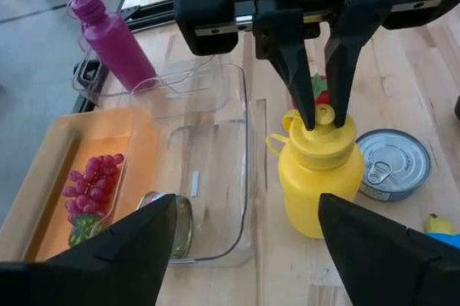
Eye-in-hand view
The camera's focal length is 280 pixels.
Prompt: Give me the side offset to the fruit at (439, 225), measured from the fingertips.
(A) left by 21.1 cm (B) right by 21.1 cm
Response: (B)

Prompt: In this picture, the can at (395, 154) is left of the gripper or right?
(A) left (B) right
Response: (B)

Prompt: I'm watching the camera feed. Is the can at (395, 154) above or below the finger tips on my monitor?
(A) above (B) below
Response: (A)

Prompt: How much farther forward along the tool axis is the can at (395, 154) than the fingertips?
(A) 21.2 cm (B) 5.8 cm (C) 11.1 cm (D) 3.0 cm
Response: (A)

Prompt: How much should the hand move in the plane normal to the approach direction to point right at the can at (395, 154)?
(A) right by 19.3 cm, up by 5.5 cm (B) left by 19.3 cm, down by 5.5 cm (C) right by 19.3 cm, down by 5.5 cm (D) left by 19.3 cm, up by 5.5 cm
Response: (C)

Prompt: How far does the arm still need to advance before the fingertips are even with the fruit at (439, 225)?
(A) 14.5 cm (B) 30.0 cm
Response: (A)

